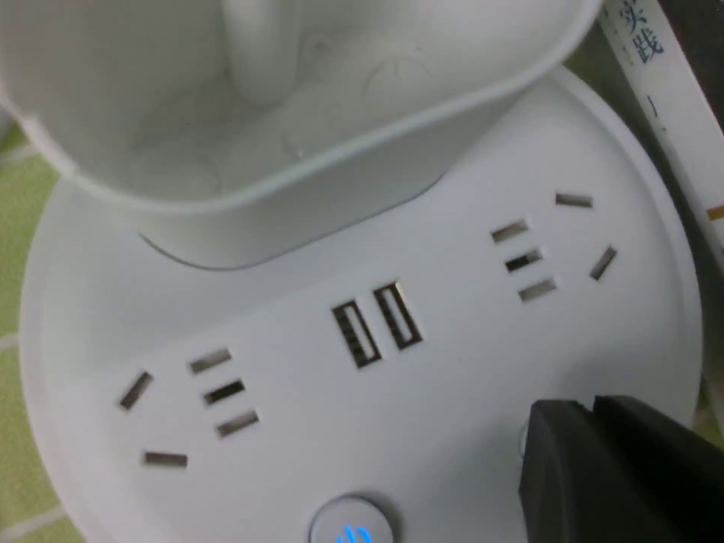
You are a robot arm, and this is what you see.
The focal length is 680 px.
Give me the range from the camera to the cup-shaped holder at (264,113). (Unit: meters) 0.131 meters
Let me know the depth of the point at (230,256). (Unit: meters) 0.109 meters
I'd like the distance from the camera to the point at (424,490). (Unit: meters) 0.124 meters
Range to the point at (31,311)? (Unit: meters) 0.121 meters
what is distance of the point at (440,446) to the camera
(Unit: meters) 0.125 meters
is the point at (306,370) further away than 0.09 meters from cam Yes
